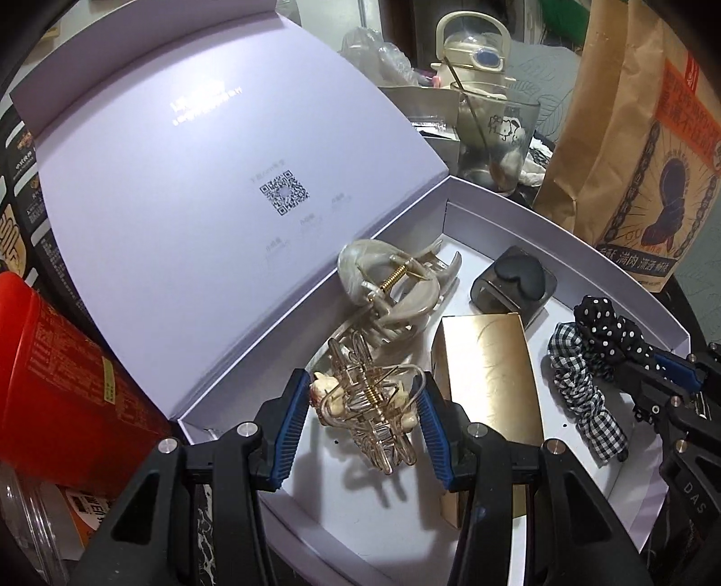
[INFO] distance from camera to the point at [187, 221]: 10 centimetres
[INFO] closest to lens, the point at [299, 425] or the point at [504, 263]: The point at [299, 425]
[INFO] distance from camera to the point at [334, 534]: 11 centimetres
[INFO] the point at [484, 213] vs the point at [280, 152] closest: The point at [280, 152]
